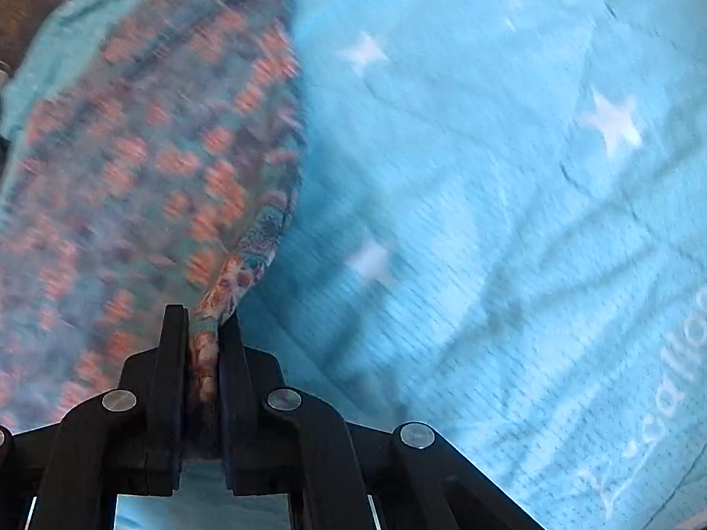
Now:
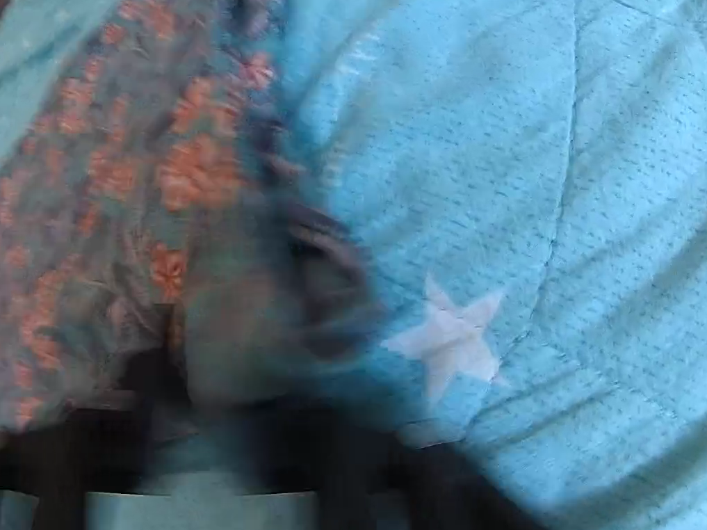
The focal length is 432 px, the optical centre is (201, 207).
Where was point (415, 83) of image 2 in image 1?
out of view
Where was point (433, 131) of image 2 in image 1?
out of view
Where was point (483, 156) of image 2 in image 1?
out of view
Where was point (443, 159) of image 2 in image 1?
out of view
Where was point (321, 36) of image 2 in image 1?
out of view
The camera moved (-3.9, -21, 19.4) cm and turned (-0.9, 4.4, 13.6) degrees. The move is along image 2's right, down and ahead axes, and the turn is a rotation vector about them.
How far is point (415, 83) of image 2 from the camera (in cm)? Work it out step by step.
Match in image 1: out of view, so can't triangulate
Depth by eye ~ 10.4 cm
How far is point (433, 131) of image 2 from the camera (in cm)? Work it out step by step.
Match in image 1: out of view, so can't triangulate
Depth by eye ~ 9.7 cm
